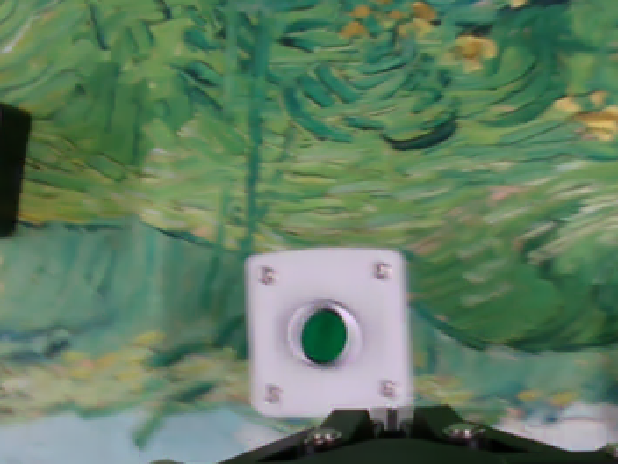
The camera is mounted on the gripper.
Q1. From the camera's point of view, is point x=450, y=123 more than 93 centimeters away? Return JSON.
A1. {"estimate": false}

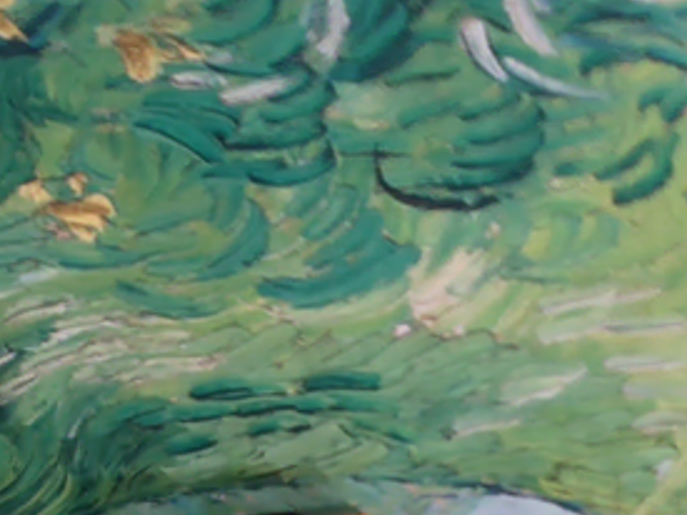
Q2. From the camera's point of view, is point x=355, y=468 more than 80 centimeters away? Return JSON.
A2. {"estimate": false}

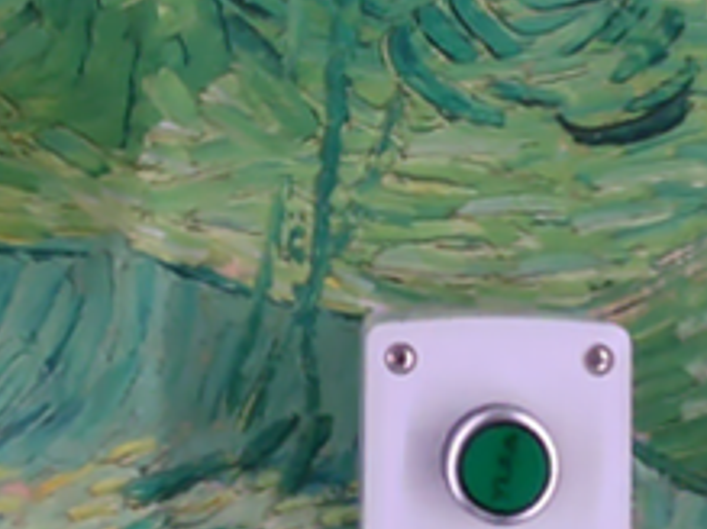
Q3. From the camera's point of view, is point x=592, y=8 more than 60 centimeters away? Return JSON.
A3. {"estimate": false}

